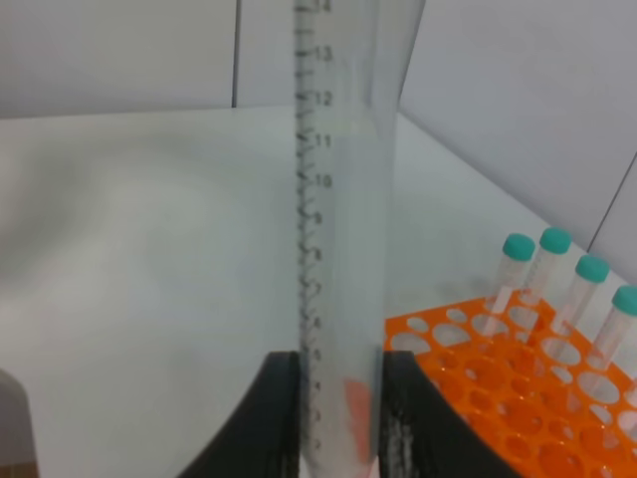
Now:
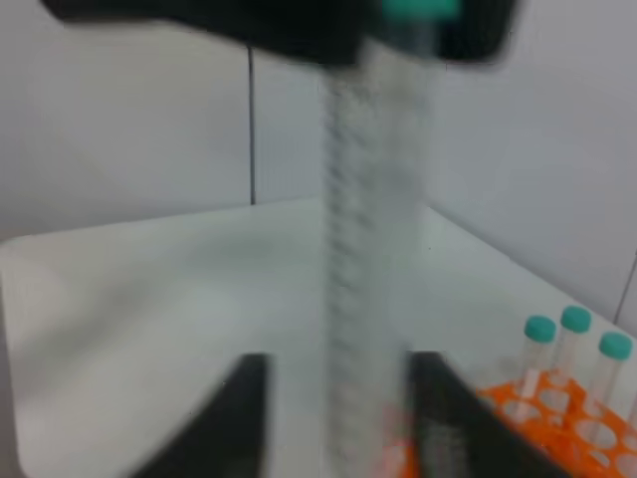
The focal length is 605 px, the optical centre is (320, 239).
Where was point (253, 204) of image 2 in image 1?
[233, 107]
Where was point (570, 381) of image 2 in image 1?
[541, 302]
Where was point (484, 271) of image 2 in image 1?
[464, 192]
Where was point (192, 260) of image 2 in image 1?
[167, 159]
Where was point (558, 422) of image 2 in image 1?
[525, 338]
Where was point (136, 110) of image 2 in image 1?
out of view
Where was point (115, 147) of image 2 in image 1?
[89, 31]
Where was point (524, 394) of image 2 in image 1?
[494, 310]
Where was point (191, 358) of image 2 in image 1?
[163, 256]
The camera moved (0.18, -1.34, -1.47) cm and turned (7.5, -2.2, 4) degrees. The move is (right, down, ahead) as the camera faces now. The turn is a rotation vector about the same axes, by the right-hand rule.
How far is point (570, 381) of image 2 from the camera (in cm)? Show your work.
Same point in image 1: (541, 302)
Lens distortion: small
Corrected for the turn = (541, 302) rotated by (-7.5, 2.2, -4) degrees = (580, 368)
Parallax in y = 368 − 381 = -13 px
Pixels from centre = 368 − 239 = 129 px
Depth = (focal length × move down − pixels from centre × move ahead) / parallax = (605 × (-1.34) − 129 × (-1.47)) / (-13) = (-810.7 − (-189.63)) / (-13) = -621.07 / (-13) = 47.8 cm
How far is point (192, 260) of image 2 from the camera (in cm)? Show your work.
Same point in image 1: (167, 159)
Lens distortion: small
Corrected for the turn = (167, 159) rotated by (-7.5, 2.2, -4) degrees = (190, 249)
Parallax in y = 249 − 260 = -11 px
Pixels from centre = 249 − 239 = 10 px
Depth = (focal length × move down − pixels from centre × move ahead) / parallax = (605 × (-1.34) − 10 × (-1.47)) / (-11) = (-810.7 − (-14.7)) / (-11) = -796 / (-11) = 72.4 cm
